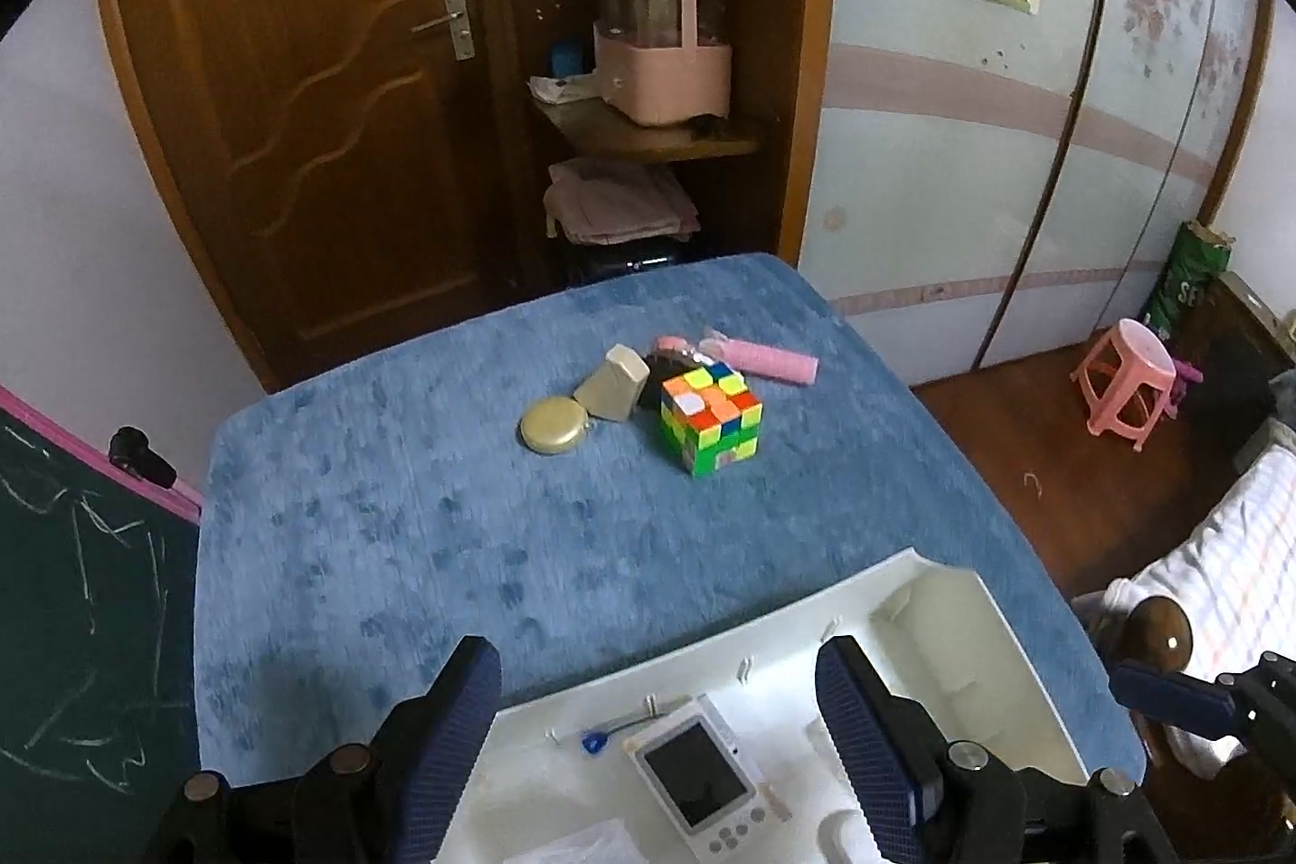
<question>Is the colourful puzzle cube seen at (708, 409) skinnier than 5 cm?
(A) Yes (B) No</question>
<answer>B</answer>
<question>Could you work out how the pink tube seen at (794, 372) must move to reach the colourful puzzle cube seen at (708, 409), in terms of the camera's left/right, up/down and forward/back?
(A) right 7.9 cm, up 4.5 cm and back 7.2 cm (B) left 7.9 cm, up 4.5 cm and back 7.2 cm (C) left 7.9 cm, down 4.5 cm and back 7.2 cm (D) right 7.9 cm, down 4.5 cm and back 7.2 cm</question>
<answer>C</answer>
